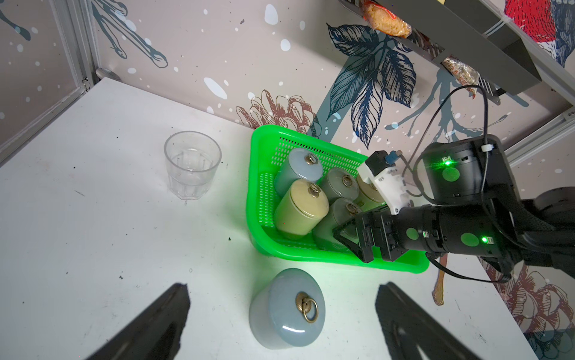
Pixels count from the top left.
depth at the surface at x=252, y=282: 320 mm
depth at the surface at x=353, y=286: 393 mm
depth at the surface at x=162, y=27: 410 mm
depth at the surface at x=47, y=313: 217 mm
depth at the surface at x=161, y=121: 431 mm
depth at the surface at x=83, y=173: 313 mm
